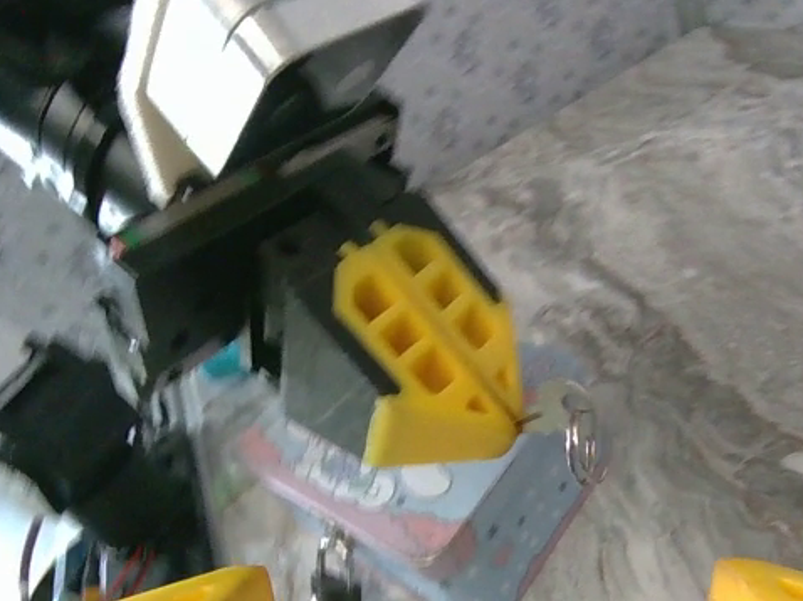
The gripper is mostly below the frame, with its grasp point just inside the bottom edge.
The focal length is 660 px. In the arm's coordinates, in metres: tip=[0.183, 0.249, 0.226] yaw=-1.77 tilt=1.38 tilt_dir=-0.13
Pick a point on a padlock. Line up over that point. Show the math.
Padlock: at (335, 593)
Where the gripper would land: below the picture
Gap right in the picture ≈ -0.151 m
Gap up in the picture ≈ 0.144 m
Picture right, in the arm's axes = (cos(yaw), sin(yaw)) = (cos(-1.77), sin(-1.77)) = (-0.198, -0.980)
Picture up, in the arm's axes = (-sin(yaw), cos(yaw)) = (0.980, -0.198)
Move = gap right × picture right + gap up × picture up = -0.151 × (-0.198, -0.980) + 0.144 × (0.980, -0.198) = (0.171, 0.119) m
New position = tip + move = (0.183, 0.249) + (0.171, 0.119) = (0.354, 0.368) m
Length of the move = √(0.171² + 0.119²) = 0.208 m
Already lined up (within 0.02 m)? 0.208 ≥ 0.02, so no
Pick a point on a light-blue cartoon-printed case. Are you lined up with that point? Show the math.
Light-blue cartoon-printed case: at (466, 534)
Where the gripper would land: below the picture
Gap right in the picture ≈ -0.058 m
Gap up in the picture ≈ 0.122 m
Picture right, in the arm's axes = (cos(yaw), sin(yaw)) = (cos(-1.77), sin(-1.77)) = (-0.198, -0.980)
Picture up, in the arm's axes = (-sin(yaw), cos(yaw)) = (0.980, -0.198)
Move = gap right × picture right + gap up × picture up = -0.058 × (-0.198, -0.980) + 0.122 × (0.980, -0.198) = (0.131, 0.033) m
New position = tip + move = (0.183, 0.249) + (0.131, 0.033) = (0.314, 0.282) m
Length of the move = √(0.131² + 0.033²) = 0.135 m
Lined up (within 0.02 m)? 0.135 ≥ 0.02, so no
